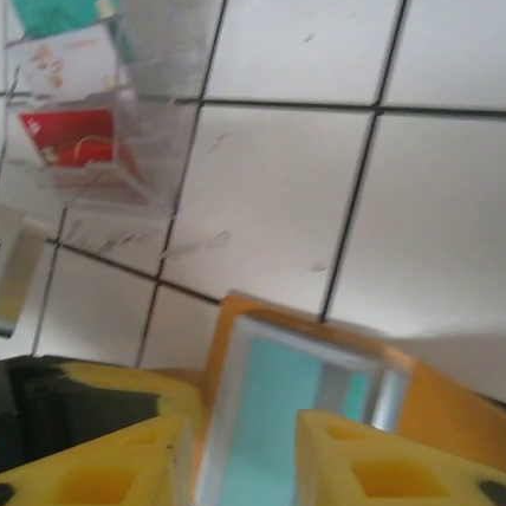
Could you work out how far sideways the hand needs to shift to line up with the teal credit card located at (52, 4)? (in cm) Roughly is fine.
10 centimeters left.
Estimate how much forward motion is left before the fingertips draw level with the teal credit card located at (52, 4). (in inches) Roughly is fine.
About 8 inches.
